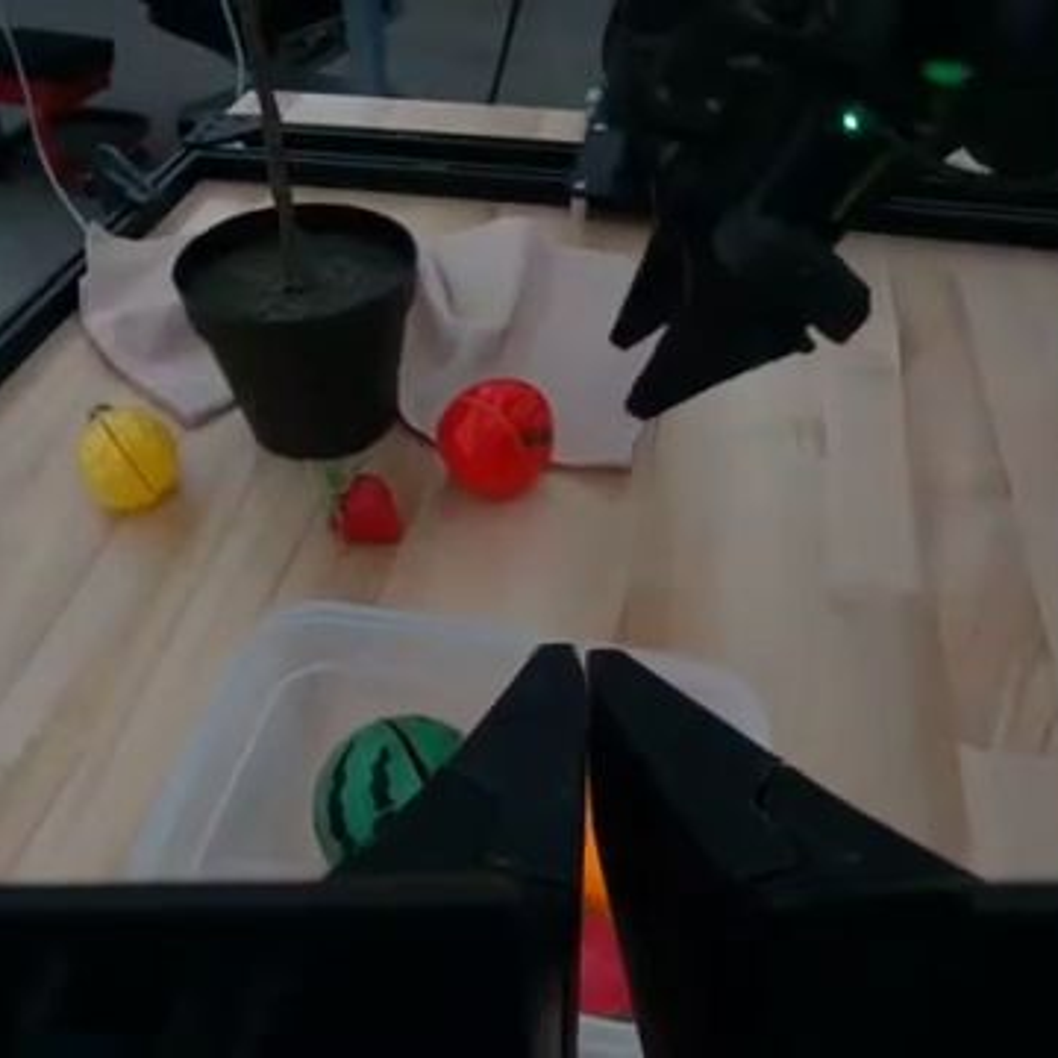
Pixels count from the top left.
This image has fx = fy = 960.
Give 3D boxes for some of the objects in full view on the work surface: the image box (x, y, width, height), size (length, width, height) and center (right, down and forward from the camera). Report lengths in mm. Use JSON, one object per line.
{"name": "red strawberry", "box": [332, 473, 74, 71], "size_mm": [31, 21, 25], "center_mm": [-78, -7, 462]}

